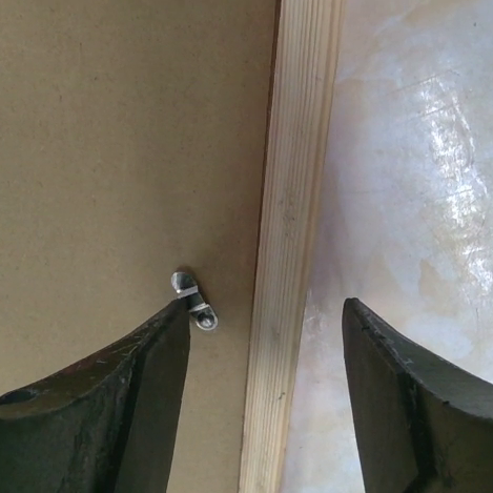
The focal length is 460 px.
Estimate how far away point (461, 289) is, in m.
0.15
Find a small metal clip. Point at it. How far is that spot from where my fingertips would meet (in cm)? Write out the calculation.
Where the fingertips would meet: at (265, 306), depth ≈ 14.9 cm
Small metal clip: at (186, 287), depth ≈ 15.7 cm
Ahead = object depth - fingertip depth = 15.7 - 14.9 = 0.8 cm
Right of the fingertips ≈ -2.8 cm
Down from the fingertips ≈ -0.5 cm
Distance = sqrt(ahead^2 + right^2 + down^2) = sqrt(0.8^2 + (-2.8)^2 + (-0.5)^2) = 3.0 cm
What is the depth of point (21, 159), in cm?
14.4
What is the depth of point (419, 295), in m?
0.15
